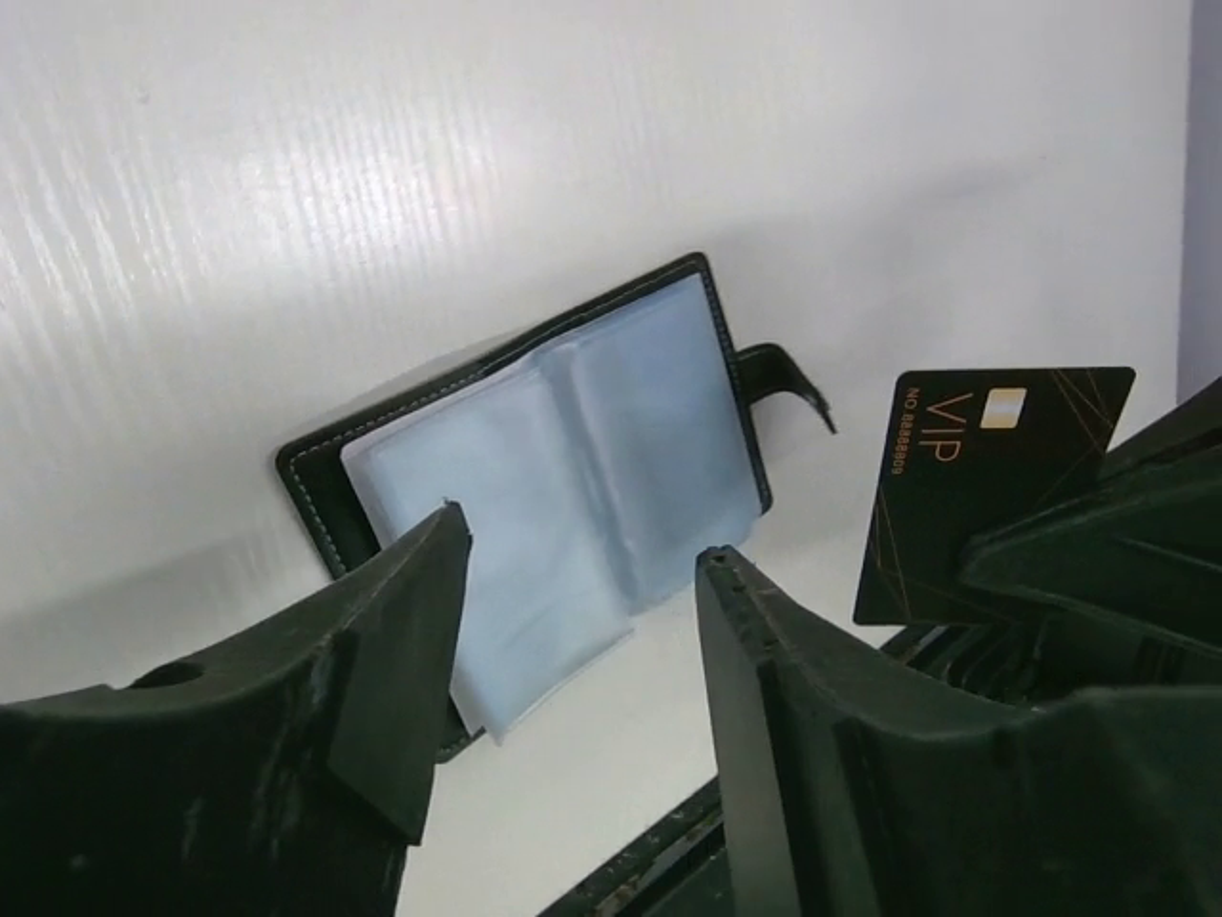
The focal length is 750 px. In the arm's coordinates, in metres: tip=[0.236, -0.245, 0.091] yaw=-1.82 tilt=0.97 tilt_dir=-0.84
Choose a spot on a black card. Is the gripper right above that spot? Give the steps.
Black card: at (986, 447)
Going straight down, the gripper lands at: (459, 523)
Error right in the picture ≈ 0.094 m
Error up in the picture ≈ 0.019 m
Picture right, in the arm's axes = (cos(yaw), sin(yaw)) = (cos(-1.82), sin(-1.82)) = (-0.247, -0.969)
Picture up, in the arm's axes = (-sin(yaw), cos(yaw)) = (0.969, -0.247)
Move = error right × picture right + error up × picture up = 0.094 × (-0.247, -0.969) + 0.019 × (0.969, -0.247) = (-0.005, -0.096) m
New position = tip + move = (0.236, -0.245) + (-0.005, -0.096) = (0.231, -0.341) m
Distance to move = √((-0.005)² + (-0.096)²) = 0.096 m
Lined up (within 0.02 m)? 0.096 ≥ 0.02, so no
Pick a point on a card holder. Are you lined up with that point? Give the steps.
Card holder: at (592, 444)
Going straight down, the gripper lands at: (459, 523)
Error right in the picture ≈ 0.049 m
Error up in the picture ≈ 0.017 m
Picture right, in the arm's axes = (cos(yaw), sin(yaw)) = (cos(-1.82), sin(-1.82)) = (-0.247, -0.969)
Picture up, in the arm's axes = (-sin(yaw), cos(yaw)) = (0.969, -0.247)
Move = error right × picture right + error up × picture up = 0.049 × (-0.247, -0.969) + 0.017 × (0.969, -0.247) = (0.004, -0.052) m
New position = tip + move = (0.236, -0.245) + (0.004, -0.052) = (0.240, -0.297) m
Distance to move = √(0.004² + (-0.052)²) = 0.052 m
Lined up (within 0.02 m)? 0.052 ≥ 0.02, so no
